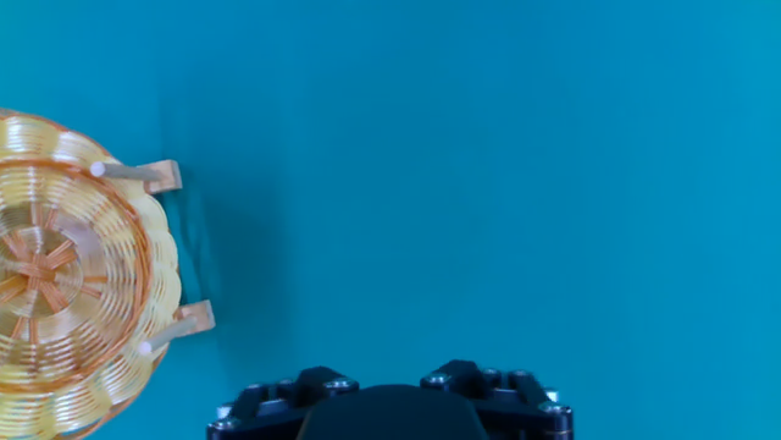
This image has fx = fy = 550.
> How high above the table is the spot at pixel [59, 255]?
0.098 m.
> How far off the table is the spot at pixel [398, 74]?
0.000 m.
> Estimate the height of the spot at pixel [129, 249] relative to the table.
0.070 m.
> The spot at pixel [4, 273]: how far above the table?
0.121 m.
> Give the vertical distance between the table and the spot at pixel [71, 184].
0.086 m.
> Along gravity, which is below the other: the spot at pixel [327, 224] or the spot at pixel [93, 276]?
The spot at pixel [327, 224].
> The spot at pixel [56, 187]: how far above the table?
0.091 m.
